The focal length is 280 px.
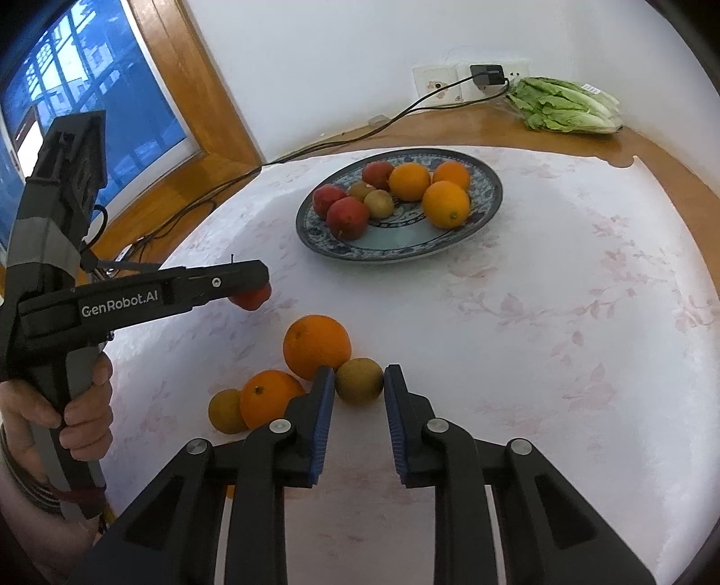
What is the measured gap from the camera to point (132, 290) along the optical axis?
7.7cm

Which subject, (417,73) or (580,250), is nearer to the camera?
(580,250)

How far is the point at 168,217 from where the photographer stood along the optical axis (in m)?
0.494

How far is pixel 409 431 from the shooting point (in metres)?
0.073

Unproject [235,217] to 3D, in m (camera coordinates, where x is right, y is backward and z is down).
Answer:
(-0.166, -0.329, -0.113)

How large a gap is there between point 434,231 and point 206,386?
7.86 inches

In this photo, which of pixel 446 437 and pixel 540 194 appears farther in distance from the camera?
pixel 540 194

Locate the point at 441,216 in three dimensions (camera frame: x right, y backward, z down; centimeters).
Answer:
(5.4, -17.2, -5.7)

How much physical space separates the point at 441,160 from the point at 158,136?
2.649ft

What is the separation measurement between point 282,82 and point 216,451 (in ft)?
1.787

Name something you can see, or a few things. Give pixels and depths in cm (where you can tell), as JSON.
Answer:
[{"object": "small brown fruit", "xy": [360, 383], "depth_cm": 11.7}, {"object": "yellowish fruit", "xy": [225, 411], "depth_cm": 13.0}, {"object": "large orange", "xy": [316, 347], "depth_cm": 12.7}, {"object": "wall socket", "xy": [439, 86]}]

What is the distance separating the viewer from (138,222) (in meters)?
0.487

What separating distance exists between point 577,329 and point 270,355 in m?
0.187

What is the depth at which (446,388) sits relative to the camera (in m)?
0.127

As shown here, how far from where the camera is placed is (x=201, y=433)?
147 millimetres

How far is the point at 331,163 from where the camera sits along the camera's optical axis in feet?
1.179

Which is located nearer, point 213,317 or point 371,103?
point 213,317

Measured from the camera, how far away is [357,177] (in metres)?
0.271
